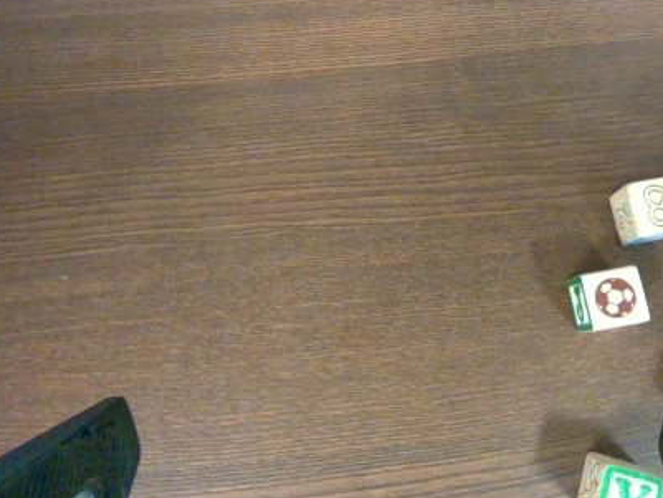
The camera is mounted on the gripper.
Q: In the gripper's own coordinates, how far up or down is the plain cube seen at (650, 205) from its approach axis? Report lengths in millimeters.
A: Down: 41 millimeters
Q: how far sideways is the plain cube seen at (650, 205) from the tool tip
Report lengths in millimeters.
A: Right: 134 millimeters
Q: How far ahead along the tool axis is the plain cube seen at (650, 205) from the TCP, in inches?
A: 8 inches
